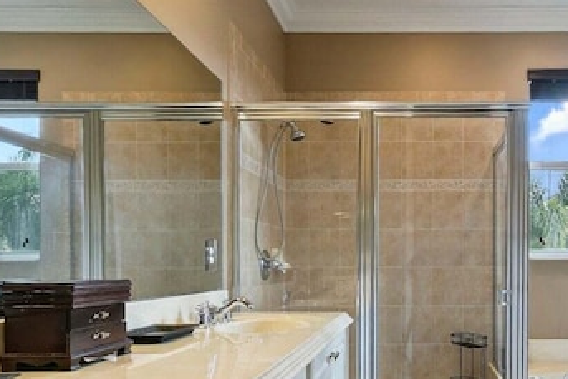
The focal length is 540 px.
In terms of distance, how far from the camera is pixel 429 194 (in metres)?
3.16

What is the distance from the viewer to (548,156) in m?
3.18

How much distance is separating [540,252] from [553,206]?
12.1 inches

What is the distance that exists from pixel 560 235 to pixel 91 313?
2856 mm

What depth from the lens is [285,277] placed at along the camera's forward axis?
119 inches

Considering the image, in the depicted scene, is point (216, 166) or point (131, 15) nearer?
point (131, 15)

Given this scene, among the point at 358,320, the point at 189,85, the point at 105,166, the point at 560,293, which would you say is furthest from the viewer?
the point at 560,293

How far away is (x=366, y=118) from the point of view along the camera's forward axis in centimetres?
250

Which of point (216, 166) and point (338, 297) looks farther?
point (338, 297)

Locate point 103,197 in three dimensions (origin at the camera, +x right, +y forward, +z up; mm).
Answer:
(-479, 1575, -30)

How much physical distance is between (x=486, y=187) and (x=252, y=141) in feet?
4.23

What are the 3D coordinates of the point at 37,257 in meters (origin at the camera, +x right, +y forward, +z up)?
(-0.53, 1.28, -0.16)

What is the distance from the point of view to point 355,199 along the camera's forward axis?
2626 mm

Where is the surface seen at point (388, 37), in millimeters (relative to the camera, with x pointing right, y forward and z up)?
(657, 3358, 934)

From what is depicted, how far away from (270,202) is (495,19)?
5.77 feet

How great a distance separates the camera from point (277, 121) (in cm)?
267

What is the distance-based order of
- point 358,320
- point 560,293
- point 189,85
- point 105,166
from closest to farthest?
point 105,166
point 189,85
point 358,320
point 560,293

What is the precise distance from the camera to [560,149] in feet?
10.4

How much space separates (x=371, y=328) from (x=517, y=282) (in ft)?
2.30

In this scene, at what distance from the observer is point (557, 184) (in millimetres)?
3166

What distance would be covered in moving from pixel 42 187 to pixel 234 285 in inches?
50.3

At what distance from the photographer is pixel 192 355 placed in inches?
50.4

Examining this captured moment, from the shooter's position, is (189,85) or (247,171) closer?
(189,85)
